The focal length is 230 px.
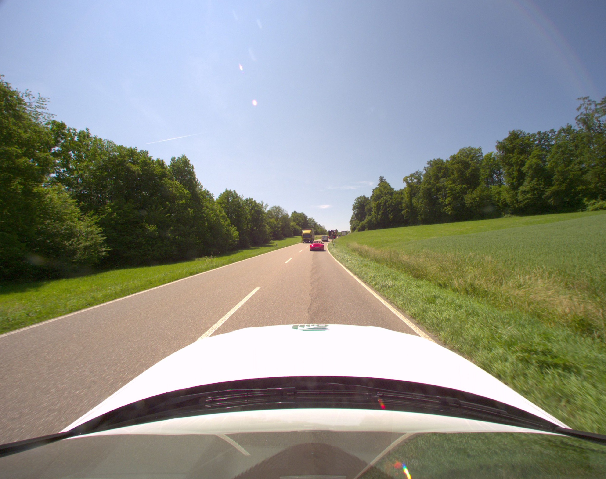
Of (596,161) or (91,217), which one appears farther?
(596,161)

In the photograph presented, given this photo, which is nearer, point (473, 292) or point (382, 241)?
point (473, 292)

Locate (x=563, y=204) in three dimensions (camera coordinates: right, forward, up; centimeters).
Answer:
(7972, 7068, 1024)

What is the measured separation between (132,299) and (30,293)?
556 inches

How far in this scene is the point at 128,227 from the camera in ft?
99.8

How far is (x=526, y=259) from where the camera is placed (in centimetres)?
1311

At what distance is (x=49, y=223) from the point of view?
20.7 m

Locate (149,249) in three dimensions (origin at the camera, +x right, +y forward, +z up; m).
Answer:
(-21.99, 31.52, -1.61)

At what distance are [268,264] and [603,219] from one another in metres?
46.5

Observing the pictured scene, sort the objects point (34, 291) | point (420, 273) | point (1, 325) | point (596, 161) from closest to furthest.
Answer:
1. point (1, 325)
2. point (420, 273)
3. point (34, 291)
4. point (596, 161)

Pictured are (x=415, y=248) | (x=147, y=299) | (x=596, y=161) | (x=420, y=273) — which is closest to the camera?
(x=147, y=299)

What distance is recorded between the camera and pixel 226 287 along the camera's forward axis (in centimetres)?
746

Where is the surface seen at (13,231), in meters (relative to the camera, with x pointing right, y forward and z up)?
(-24.68, 19.08, 0.55)

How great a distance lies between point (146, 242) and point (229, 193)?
1458 inches

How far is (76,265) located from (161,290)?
70.6 feet

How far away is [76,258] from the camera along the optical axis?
21300mm

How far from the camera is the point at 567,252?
12.6m

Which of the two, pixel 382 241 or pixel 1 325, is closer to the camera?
pixel 1 325

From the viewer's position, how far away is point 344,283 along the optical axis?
788 centimetres

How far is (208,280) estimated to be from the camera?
8.98m

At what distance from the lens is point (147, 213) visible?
40304 mm

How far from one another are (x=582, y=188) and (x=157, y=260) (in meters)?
110

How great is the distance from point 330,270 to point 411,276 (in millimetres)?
3762
